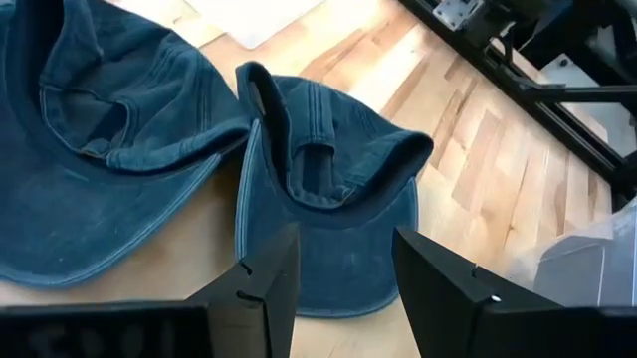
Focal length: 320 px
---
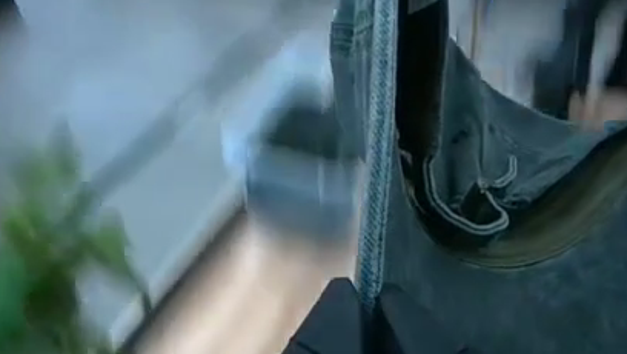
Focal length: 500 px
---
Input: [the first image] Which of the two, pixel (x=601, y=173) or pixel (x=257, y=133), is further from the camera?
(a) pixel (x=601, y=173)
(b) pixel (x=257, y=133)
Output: a
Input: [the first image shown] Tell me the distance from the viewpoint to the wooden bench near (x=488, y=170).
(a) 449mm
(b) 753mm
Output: a
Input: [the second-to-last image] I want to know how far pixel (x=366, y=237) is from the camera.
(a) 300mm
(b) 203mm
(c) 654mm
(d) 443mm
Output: a
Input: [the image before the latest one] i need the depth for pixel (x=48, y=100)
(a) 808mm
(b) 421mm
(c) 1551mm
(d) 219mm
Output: d
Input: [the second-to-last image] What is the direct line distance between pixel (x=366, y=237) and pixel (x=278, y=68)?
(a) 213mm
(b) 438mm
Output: a
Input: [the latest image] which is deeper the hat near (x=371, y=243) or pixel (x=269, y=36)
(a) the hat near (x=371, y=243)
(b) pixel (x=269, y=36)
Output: b
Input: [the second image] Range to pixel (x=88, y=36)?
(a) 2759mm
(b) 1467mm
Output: a
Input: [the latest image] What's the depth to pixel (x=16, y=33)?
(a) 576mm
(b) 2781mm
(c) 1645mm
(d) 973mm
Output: b
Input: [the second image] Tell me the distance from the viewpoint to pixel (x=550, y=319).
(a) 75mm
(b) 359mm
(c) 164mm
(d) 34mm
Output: c
